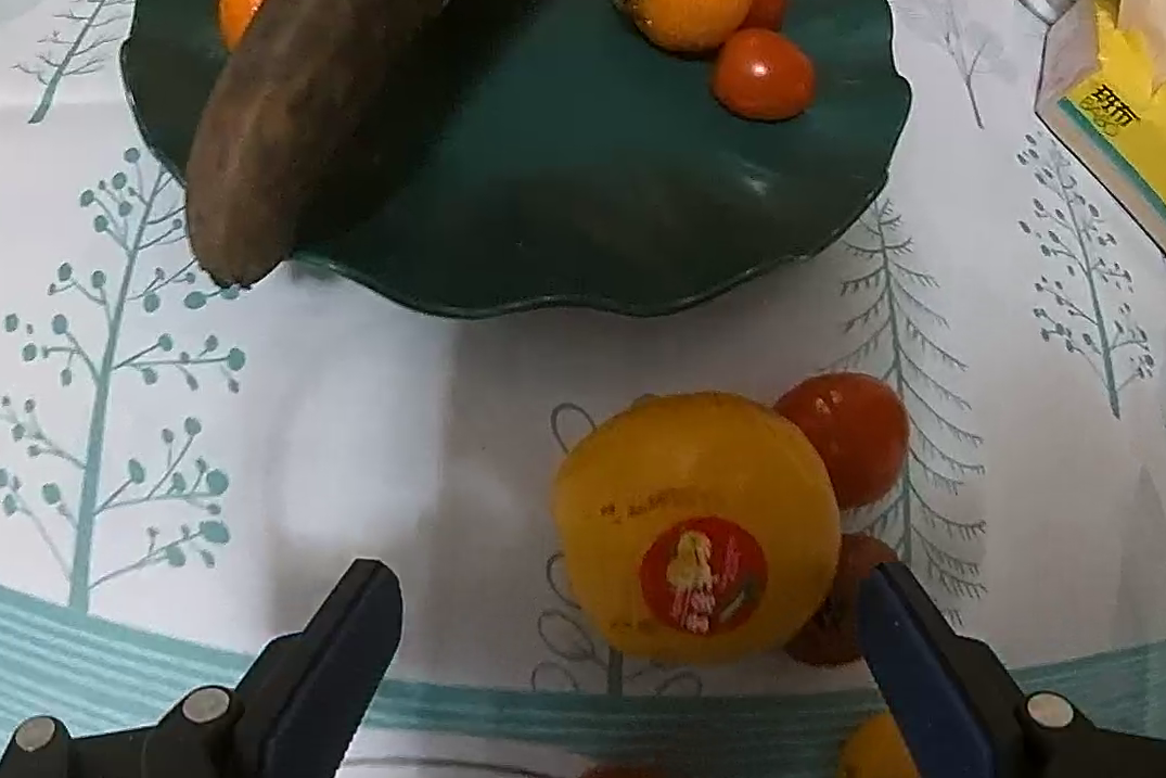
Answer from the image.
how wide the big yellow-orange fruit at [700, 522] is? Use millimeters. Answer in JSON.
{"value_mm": 48}
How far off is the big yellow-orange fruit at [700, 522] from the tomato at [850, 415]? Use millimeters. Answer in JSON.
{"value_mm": 58}
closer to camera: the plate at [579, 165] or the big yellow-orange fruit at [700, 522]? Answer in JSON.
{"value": "big yellow-orange fruit"}
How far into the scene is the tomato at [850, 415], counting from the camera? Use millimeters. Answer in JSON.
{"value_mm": 142}
